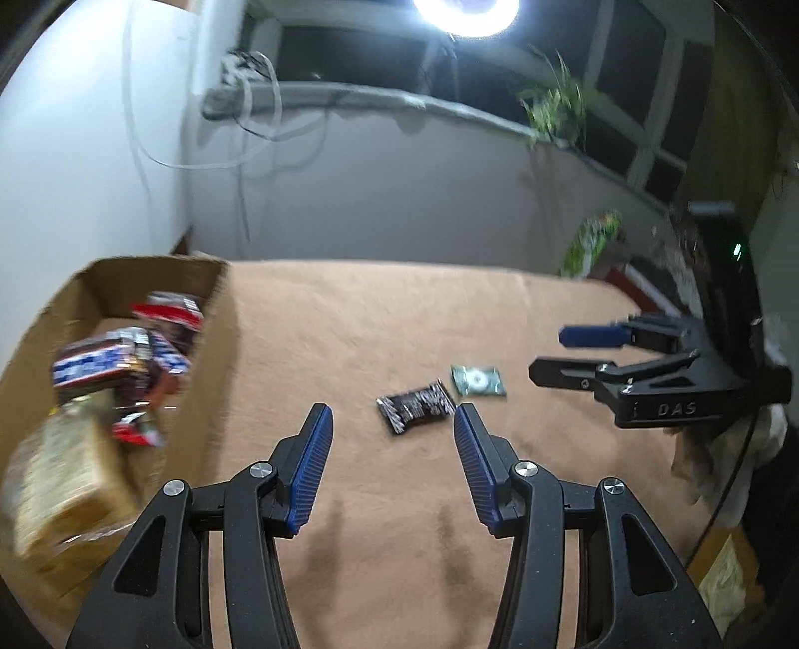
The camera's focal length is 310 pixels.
Which way should the camera pan to push the cardboard box at pixel (199, 349) further from the centre of the view, left or right?
right
Where should a robot be, left or right of the cardboard box at pixel (199, 349), to push it away from the side edge of the picture it's nearest?
left
